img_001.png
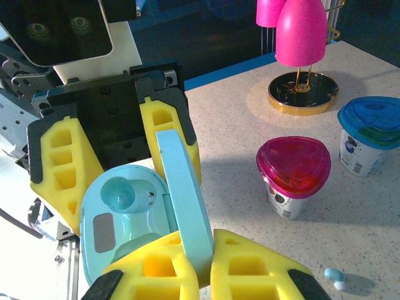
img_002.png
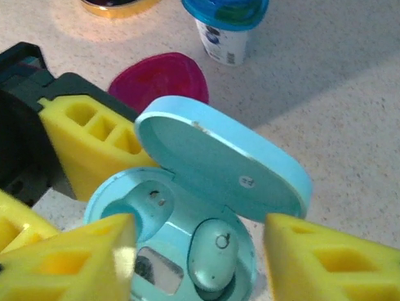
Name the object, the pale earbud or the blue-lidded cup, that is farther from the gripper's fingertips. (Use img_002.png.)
blue-lidded cup
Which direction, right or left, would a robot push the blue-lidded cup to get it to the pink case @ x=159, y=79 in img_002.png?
left
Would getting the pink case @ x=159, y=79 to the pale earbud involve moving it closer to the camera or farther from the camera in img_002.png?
closer
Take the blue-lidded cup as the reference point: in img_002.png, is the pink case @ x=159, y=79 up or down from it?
down
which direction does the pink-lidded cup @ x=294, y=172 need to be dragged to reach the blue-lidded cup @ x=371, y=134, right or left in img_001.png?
right
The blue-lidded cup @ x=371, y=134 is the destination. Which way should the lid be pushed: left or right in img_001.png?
right
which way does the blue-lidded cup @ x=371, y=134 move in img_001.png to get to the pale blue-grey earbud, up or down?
down
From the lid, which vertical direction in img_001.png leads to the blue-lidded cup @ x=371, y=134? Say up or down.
up
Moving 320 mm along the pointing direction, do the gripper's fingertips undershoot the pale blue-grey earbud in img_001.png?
no
